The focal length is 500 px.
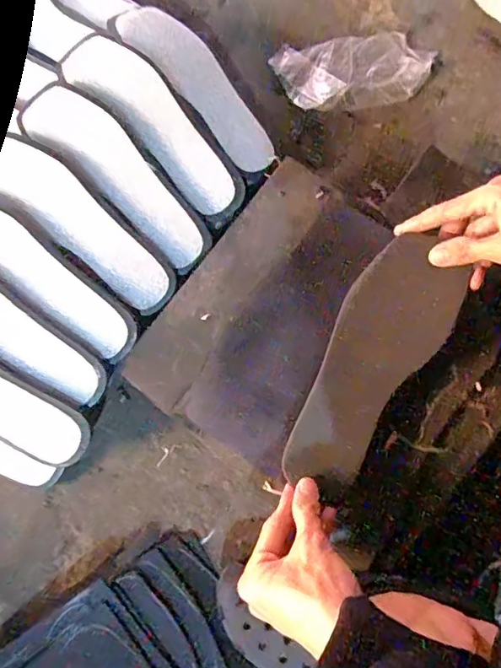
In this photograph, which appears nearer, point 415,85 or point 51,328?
point 51,328

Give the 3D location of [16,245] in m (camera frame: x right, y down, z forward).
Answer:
(-0.243, -0.092, 0.518)

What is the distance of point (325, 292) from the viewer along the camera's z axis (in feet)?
1.697

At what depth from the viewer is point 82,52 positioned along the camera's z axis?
564 mm

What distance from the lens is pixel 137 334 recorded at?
534 millimetres

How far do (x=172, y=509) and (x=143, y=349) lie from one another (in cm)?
17.4

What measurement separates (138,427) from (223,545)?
0.152 m

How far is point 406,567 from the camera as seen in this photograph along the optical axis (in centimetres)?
44.5

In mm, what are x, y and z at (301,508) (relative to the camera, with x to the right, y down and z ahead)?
(43, 145, 418)

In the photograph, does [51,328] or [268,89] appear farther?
[268,89]

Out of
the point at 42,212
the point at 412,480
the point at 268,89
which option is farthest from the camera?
the point at 268,89

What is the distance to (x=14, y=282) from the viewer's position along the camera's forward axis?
516 mm

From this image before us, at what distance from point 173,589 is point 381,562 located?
0.703 feet

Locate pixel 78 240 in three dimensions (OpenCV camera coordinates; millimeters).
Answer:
(-183, -99, 530)

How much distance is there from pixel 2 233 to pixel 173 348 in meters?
0.212

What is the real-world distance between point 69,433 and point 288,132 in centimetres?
41.8

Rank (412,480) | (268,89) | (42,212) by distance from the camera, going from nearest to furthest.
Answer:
(412,480) < (42,212) < (268,89)

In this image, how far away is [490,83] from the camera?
0.601m

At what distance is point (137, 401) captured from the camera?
1.760 ft

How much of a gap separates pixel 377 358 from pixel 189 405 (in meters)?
0.196

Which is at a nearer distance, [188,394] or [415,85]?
[188,394]

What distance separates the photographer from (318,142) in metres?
0.580

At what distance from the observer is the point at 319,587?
1.180ft
